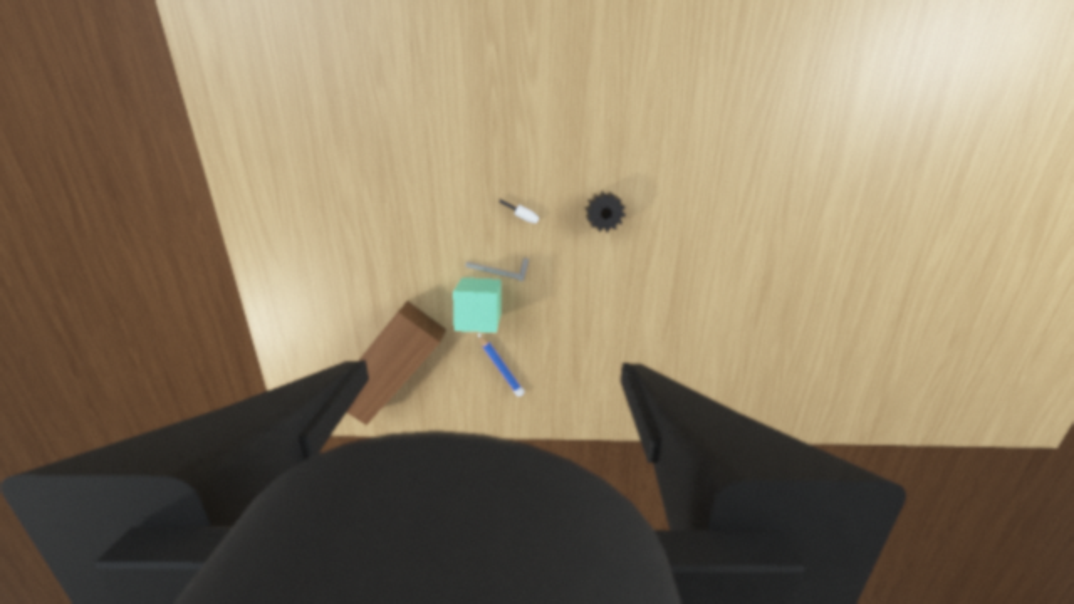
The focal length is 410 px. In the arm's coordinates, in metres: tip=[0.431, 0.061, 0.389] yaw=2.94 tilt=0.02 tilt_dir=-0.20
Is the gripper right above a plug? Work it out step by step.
Plug: at (521, 212)
Where the gripper would land: (530, 203)
Gap right in the picture ≈ -0.008 m
Gap up in the picture ≈ -0.007 m
Picture right, in the arm's axes = (cos(yaw), sin(yaw)) = (cos(2.94), sin(2.94)) = (-0.980, 0.200)
Picture up, in the arm's axes = (-sin(yaw), cos(yaw)) = (-0.200, -0.980)
Move = gap right * picture right + gap up * picture up = -0.008 * (-0.980, 0.200) + (-0.007) * (-0.200, -0.980) = (0.009, 0.005) m
New position = tip + move = (0.431, 0.061) + (0.009, 0.005) = (0.440, 0.066) m
Distance to move = sqrt(0.009^2 + 0.005^2) = 0.010 m
Lined up (within 0.02 m)? 0.010 < 0.02, so yes
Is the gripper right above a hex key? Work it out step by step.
Hex key: at (502, 272)
Where the gripper would land: (530, 203)
Gap right in the picture ≈ -0.026 m
Gap up in the picture ≈ -0.066 m
Picture right, in the arm's axes = (cos(yaw), sin(yaw)) = (cos(2.94), sin(2.94)) = (-0.980, 0.200)
Picture up, in the arm's axes = (-sin(yaw), cos(yaw)) = (-0.200, -0.980)
Move = gap right * picture right + gap up * picture up = -0.026 * (-0.980, 0.200) + (-0.066) * (-0.200, -0.980) = (0.039, 0.059) m
New position = tip + move = (0.431, 0.061) + (0.039, 0.059) = (0.470, 0.120) m
Distance to move = sqrt(0.039^2 + 0.059^2) = 0.071 m
Lined up (within 0.02 m)? 0.071 >= 0.02, so no
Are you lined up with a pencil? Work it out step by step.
Pencil: at (500, 366)
Where the gripper would land: (530, 203)
Gap right in the picture ≈ -0.030 m
Gap up in the picture ≈ -0.167 m
Picture right, in the arm's axes = (cos(yaw), sin(yaw)) = (cos(2.94), sin(2.94)) = (-0.980, 0.200)
Picture up, in the arm's axes = (-sin(yaw), cos(yaw)) = (-0.200, -0.980)
Move = gap right * picture right + gap up * picture up = -0.030 * (-0.980, 0.200) + (-0.167) * (-0.200, -0.980) = (0.063, 0.158) m
New position = tip + move = (0.431, 0.061) + (0.063, 0.158) = (0.494, 0.219) m
Distance to move = sqrt(0.063^2 + 0.158^2) = 0.170 m
Lined up (within 0.02 m)? 0.170 >= 0.02, so no
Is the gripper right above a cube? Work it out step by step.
Cube: at (477, 304)
Where the gripper would land: (530, 203)
Gap right in the picture ≈ -0.046 m
Gap up in the picture ≈ -0.085 m
Picture right, in the arm's axes = (cos(yaw), sin(yaw)) = (cos(2.94), sin(2.94)) = (-0.980, 0.200)
Picture up, in the arm's axes = (-sin(yaw), cos(yaw)) = (-0.200, -0.980)
Move = gap right * picture right + gap up * picture up = -0.046 * (-0.980, 0.200) + (-0.085) * (-0.200, -0.980) = (0.062, 0.074) m
New position = tip + move = (0.431, 0.061) + (0.062, 0.074) = (0.493, 0.135) m
Distance to move = sqrt(0.062^2 + 0.074^2) = 0.097 m
Lined up (within 0.02 m)? 0.097 >= 0.02, so no
